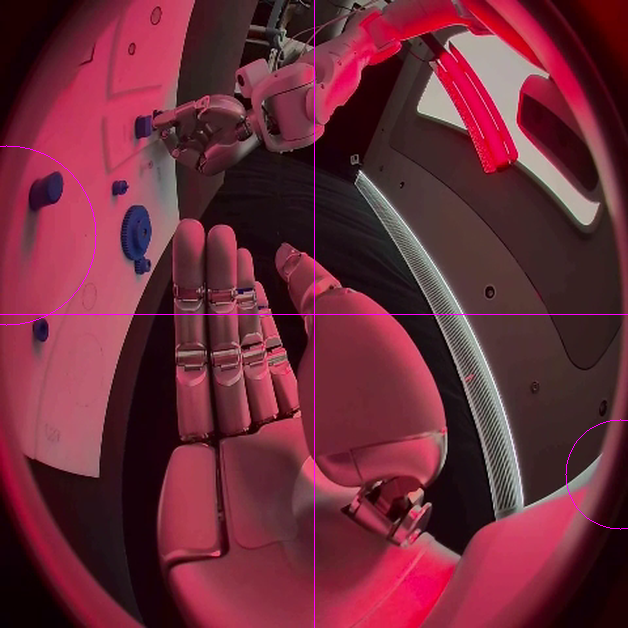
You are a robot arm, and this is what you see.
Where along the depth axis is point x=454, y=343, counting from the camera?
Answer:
79.5 centimetres
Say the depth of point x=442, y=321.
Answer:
88.1 centimetres
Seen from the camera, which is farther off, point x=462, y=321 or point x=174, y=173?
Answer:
point x=462, y=321
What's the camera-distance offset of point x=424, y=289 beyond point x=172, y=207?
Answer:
75.6 centimetres
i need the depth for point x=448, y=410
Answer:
64.9 centimetres
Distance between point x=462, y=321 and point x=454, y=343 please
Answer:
11.1 centimetres
